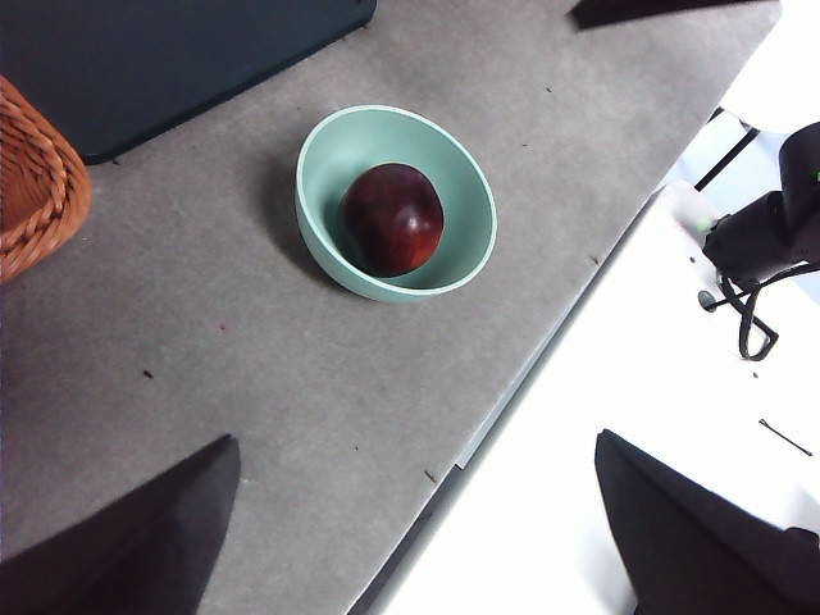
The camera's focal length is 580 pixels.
Centered and lined up on top of the plum, would the teal bowl seen at (354, 140) extend past both ends of it?
yes
The left gripper takes the teal bowl seen at (354, 140) and the right gripper takes the plum, both held across their width. Which gripper is opened further, right arm or left arm?
left arm
